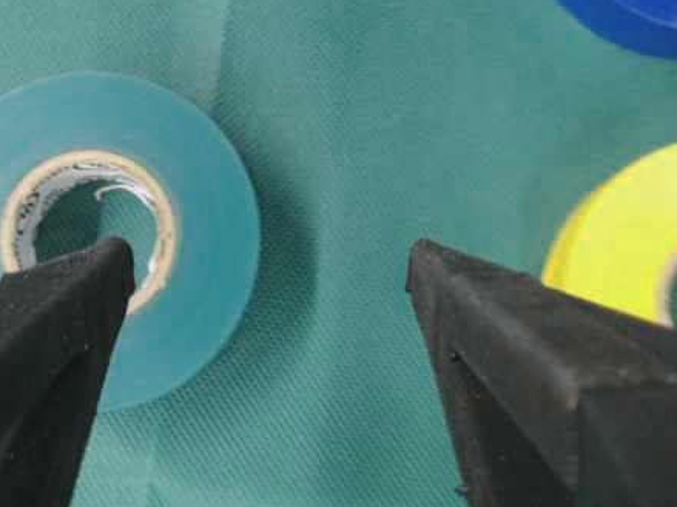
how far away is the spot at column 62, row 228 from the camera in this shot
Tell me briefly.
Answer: The distance between the lens and the spot at column 62, row 228 is 0.225 m.
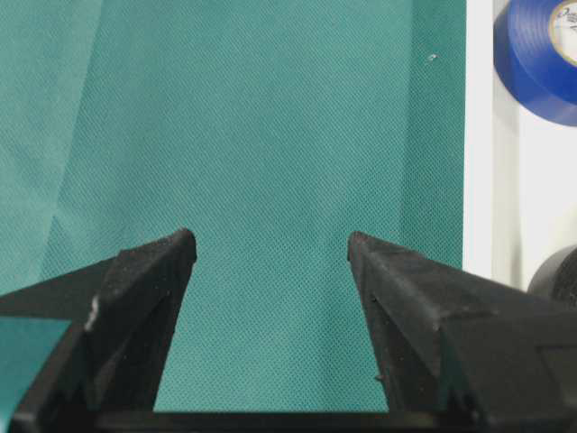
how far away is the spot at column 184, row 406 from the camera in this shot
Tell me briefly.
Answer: The distance between the lens and the spot at column 184, row 406 is 0.228 m.
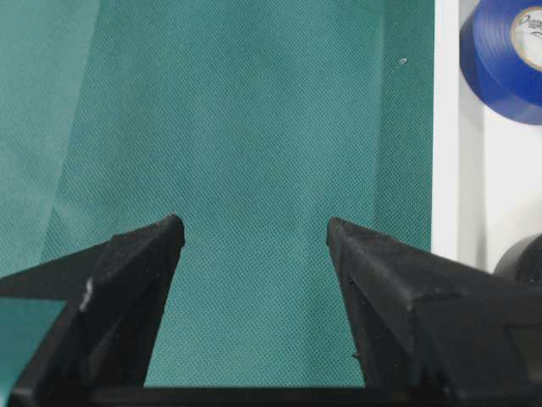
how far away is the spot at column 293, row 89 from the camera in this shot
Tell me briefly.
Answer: The distance between the lens and the spot at column 293, row 89 is 0.269 m.
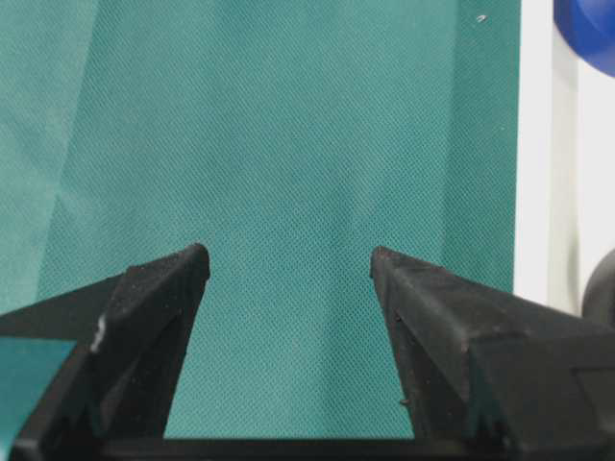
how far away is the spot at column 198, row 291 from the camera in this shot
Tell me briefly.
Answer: The distance between the lens and the spot at column 198, row 291 is 0.151 m.
